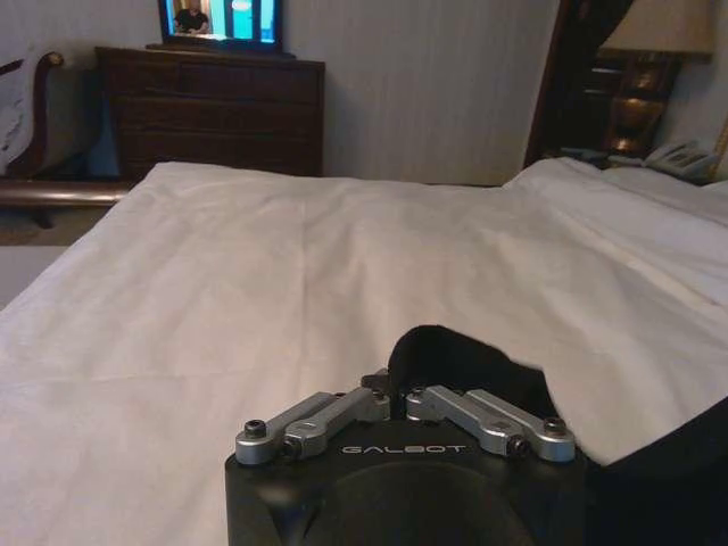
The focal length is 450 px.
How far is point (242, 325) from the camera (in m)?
0.56
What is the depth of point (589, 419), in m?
0.46
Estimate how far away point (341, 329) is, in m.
0.57
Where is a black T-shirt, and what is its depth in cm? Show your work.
Position in the image: (190, 22)
Edges: (176, 20), (207, 20)
Size in the image = 207 − 176 = 31 px
Actual size ≈ 17.2 cm
Distance from the camera = focal length × actual size / size in the image = 450 × 17.2 / 31 = 249.7 cm
